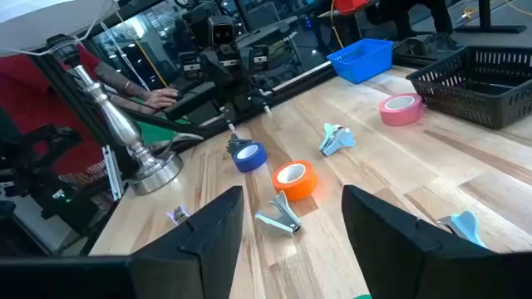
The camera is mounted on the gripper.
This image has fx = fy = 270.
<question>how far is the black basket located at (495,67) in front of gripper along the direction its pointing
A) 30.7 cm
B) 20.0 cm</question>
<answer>A) 30.7 cm</answer>
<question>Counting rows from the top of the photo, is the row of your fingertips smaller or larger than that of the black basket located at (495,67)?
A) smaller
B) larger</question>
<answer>B) larger</answer>
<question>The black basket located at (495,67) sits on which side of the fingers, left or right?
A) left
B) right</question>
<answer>B) right</answer>
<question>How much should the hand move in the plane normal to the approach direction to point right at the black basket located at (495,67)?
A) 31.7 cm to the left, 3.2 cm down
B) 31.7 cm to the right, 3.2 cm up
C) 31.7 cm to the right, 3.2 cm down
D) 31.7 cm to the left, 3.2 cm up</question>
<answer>B) 31.7 cm to the right, 3.2 cm up</answer>
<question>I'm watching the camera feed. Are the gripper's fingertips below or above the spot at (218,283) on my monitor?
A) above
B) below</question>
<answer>A) above</answer>
